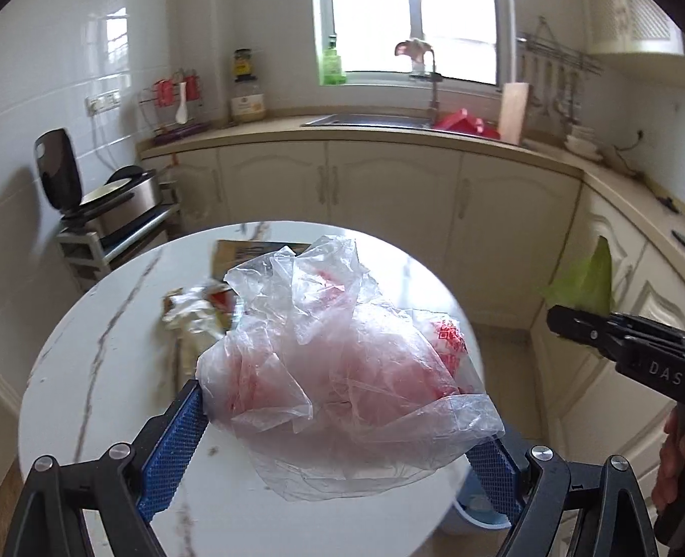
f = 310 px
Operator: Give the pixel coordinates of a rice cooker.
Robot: [117, 201]
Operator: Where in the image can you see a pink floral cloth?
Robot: Not found
